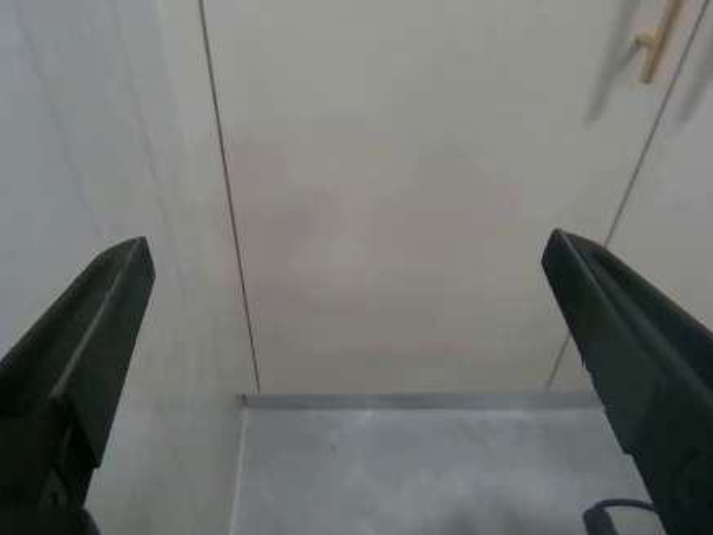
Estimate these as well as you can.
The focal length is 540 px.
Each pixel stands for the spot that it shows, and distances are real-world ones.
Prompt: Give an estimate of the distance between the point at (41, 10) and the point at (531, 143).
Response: 41.1 centimeters

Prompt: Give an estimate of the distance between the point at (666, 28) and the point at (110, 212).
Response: 42.8 centimeters

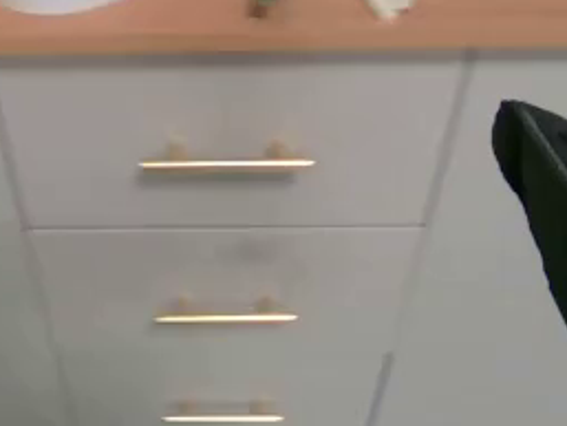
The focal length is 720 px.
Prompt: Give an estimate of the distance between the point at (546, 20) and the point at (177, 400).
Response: 60.1 centimeters

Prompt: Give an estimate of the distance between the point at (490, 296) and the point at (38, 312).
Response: 47.7 centimeters

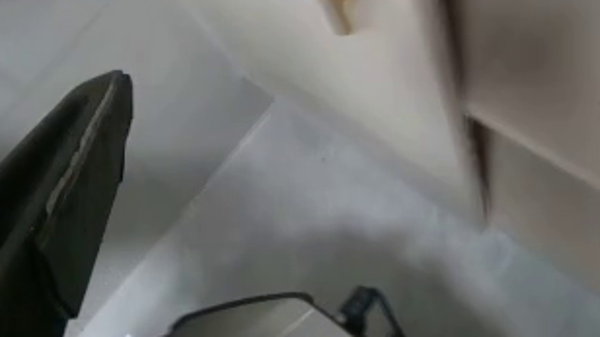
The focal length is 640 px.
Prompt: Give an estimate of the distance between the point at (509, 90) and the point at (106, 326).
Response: 77.3 centimeters

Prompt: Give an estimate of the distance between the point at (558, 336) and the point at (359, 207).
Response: 32.4 centimeters

